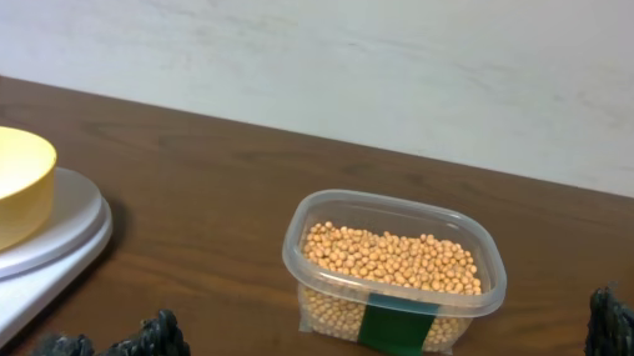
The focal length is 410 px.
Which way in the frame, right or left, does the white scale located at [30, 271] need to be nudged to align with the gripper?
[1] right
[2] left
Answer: 1
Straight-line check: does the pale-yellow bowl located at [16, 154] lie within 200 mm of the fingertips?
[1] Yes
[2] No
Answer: 2
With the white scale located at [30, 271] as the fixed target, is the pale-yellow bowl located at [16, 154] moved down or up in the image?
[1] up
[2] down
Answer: 2
